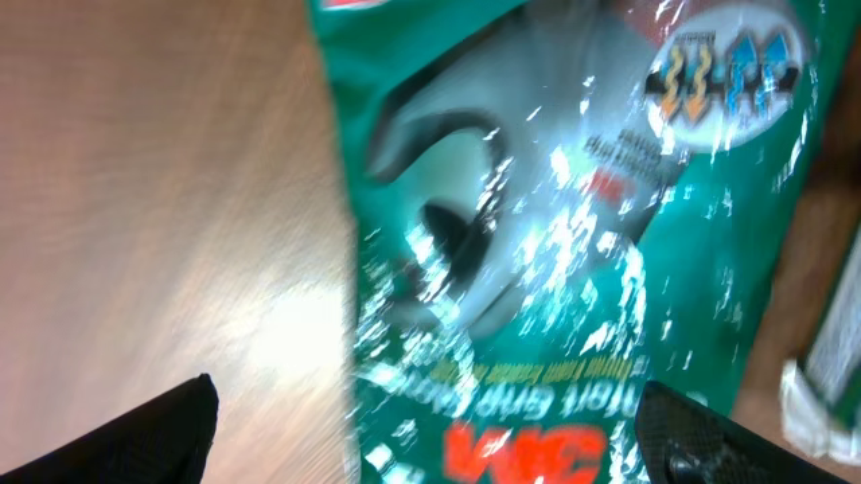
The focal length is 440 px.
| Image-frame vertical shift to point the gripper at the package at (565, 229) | up |
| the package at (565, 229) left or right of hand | right |
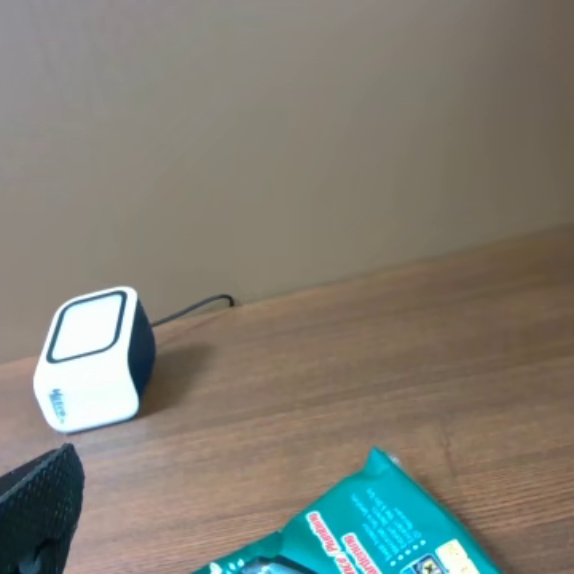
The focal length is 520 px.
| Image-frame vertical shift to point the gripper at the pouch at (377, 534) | down |
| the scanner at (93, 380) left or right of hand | left |
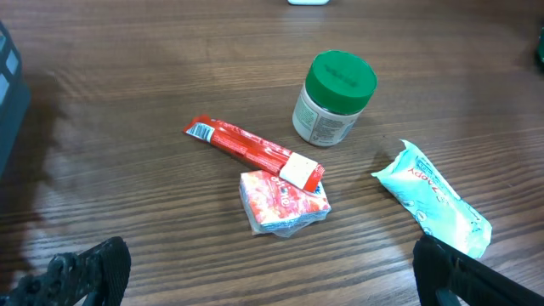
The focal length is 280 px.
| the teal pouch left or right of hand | right |
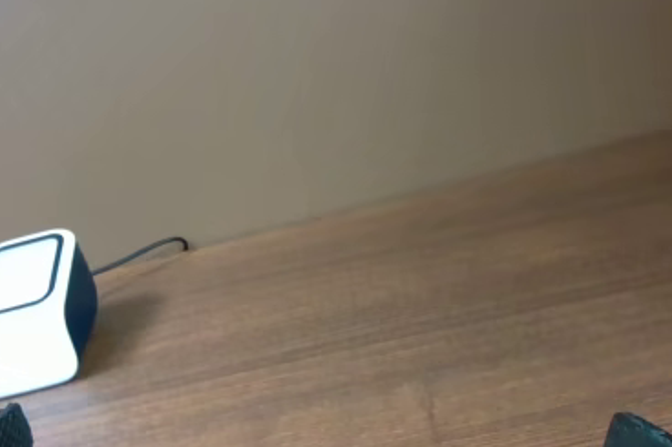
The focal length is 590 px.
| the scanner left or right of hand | left |
